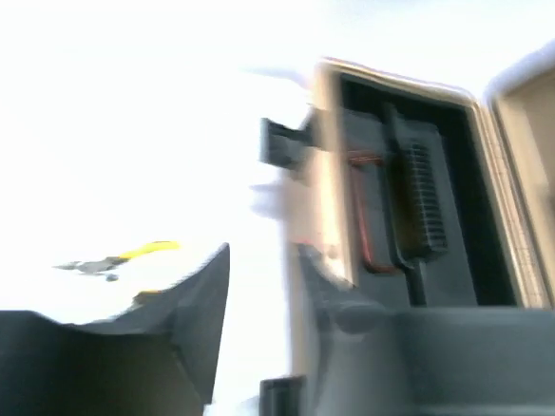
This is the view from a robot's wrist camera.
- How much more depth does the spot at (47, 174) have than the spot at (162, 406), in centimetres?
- 35.3 centimetres.
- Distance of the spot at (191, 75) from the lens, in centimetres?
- 55.2 centimetres.
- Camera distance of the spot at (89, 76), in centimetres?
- 49.6 centimetres.
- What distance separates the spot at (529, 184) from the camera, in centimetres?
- 42.5 centimetres.
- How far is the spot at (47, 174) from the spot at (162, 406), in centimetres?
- 43.8 centimetres.
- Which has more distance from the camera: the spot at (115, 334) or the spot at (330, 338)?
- The spot at (330, 338).
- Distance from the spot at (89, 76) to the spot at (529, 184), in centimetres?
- 56.6 centimetres.
